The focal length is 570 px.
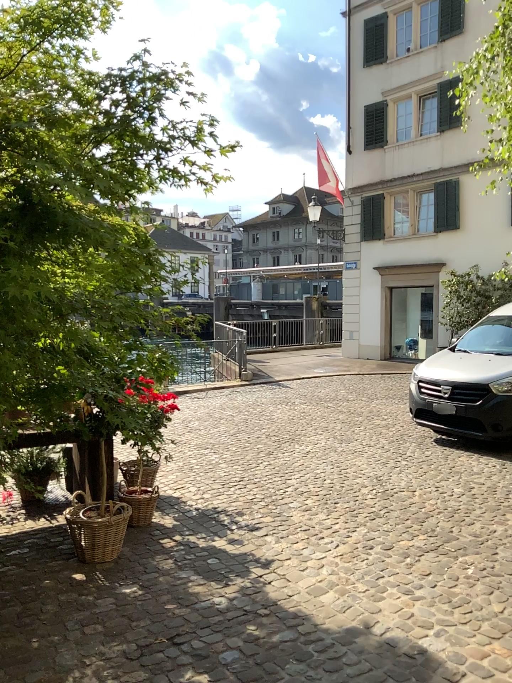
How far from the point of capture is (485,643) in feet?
8.58

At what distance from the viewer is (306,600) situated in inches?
121

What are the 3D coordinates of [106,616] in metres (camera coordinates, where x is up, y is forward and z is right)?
(-1.42, 2.91, -0.77)

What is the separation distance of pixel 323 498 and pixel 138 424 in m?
2.52

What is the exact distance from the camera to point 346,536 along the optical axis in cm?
396

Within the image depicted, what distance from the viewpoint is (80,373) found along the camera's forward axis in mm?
2572

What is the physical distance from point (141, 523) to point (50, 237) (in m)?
2.88

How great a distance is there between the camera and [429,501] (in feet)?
15.0

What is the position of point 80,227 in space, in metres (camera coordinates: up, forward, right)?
(0.39, 1.95, -0.61)

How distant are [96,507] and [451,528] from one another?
99.2 inches

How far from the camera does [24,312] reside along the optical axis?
2205mm

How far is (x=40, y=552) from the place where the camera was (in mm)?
3764

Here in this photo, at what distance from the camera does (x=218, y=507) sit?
15.6 feet

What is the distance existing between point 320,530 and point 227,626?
4.74 ft

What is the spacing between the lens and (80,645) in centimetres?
264

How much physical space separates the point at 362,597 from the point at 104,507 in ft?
6.09

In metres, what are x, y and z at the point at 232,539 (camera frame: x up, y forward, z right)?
(-1.42, 4.03, -0.18)
